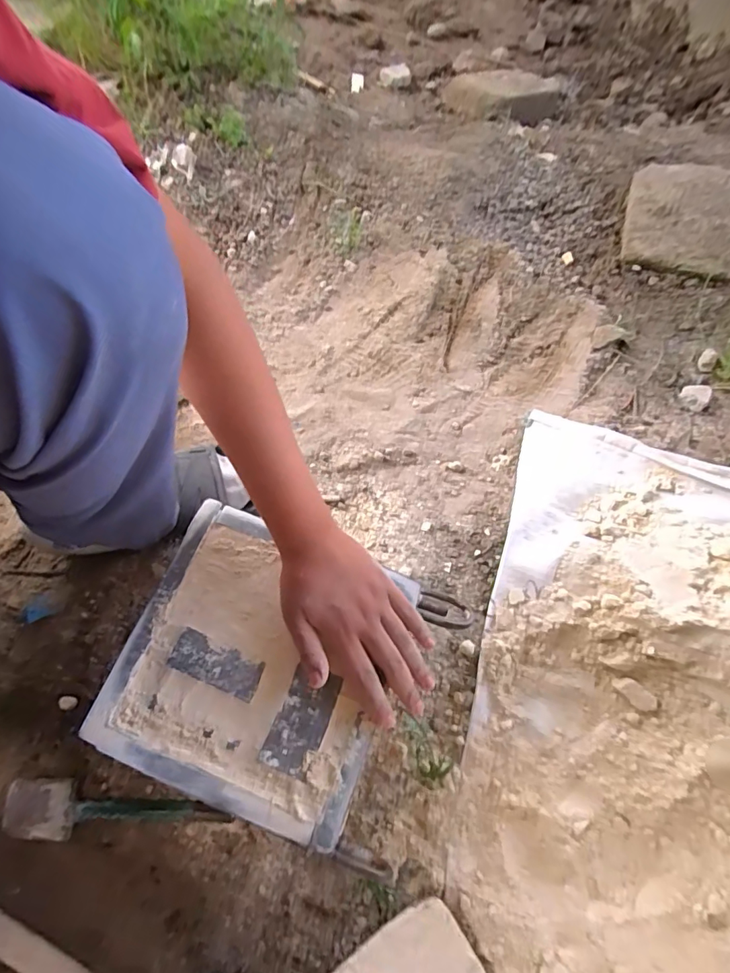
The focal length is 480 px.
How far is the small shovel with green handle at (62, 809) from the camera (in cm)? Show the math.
Endpoints: (2, 815), (231, 816)
Physical span ≈ 24.0 cm
Apparent span = √((231 - 2)² + (816 - 815)²) = 229 px
Depth = focal length × physical span / apparent span = 480 × 24.0 / 229 = 50.3 cm
